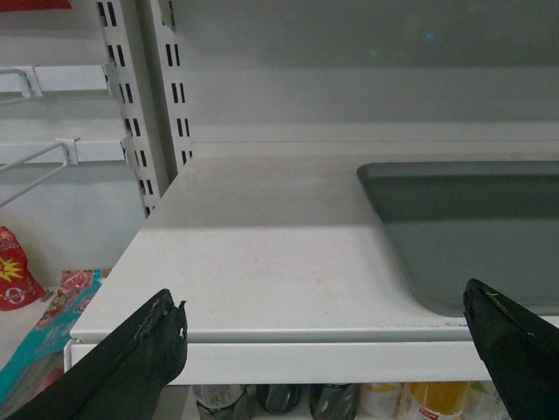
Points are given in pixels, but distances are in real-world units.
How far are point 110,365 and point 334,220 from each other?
314 mm

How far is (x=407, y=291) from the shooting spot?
27.2 centimetres

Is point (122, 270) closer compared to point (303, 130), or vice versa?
point (122, 270)

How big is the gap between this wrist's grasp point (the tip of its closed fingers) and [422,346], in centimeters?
16.7

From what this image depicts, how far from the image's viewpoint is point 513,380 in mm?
82

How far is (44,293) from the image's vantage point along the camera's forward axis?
62.0 centimetres

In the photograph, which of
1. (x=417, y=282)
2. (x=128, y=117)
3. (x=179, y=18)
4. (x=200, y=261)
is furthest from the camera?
(x=128, y=117)

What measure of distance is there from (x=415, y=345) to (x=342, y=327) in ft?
0.158

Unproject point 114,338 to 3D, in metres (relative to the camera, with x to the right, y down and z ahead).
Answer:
(-0.037, 0.027, 0.077)

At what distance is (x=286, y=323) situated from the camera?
0.809 ft

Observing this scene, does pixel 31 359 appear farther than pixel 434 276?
Yes

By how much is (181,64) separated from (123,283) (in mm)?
328

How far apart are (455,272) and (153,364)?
0.265m

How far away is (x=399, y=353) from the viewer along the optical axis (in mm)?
232

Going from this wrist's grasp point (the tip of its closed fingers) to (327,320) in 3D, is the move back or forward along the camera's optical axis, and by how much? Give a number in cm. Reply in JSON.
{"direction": "forward", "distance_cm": 14.7}

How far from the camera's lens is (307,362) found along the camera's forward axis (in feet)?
0.771

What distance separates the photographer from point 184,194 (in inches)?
17.14

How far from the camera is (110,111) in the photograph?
1.669 ft

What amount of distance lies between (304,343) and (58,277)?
57.9 cm

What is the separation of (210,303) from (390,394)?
31.7 cm

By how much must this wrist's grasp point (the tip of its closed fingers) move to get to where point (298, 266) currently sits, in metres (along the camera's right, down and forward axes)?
(0.003, 0.020, 0.203)

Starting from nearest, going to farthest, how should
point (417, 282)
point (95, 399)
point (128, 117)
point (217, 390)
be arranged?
point (95, 399), point (417, 282), point (217, 390), point (128, 117)

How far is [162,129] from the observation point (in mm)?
543

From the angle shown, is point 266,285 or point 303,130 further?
point 303,130

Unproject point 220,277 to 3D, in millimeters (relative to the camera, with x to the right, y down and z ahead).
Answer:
(-53, 51, 292)

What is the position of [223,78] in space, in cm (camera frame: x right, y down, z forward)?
(-8.5, -19.4, 49.4)

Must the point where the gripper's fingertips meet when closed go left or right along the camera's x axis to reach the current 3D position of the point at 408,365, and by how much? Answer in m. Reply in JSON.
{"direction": "right", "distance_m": 0.075}
